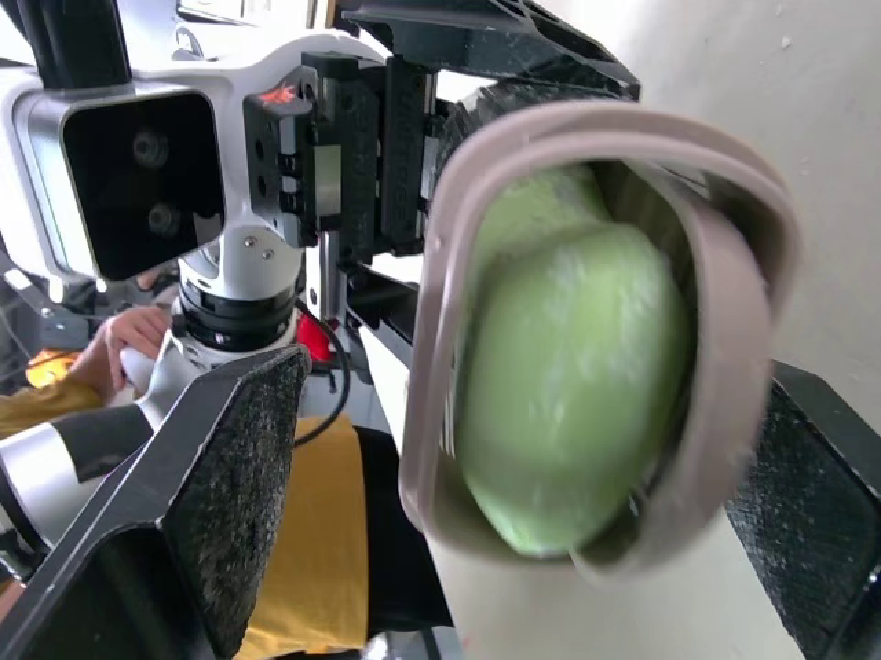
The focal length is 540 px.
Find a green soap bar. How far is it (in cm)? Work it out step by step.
Pixel: (576, 360)
Edge pixels: (464, 359), (671, 416)
Span in the image = sqrt((671 - 464)**2 + (416 - 359)**2) = 215 px
True span ~ 2.6 cm
Depth = focal length * true span / span in the image = 540 * 2.6 / 215 = 6.5 cm
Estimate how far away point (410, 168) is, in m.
0.145
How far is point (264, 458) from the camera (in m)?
0.077
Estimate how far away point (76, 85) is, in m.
0.116
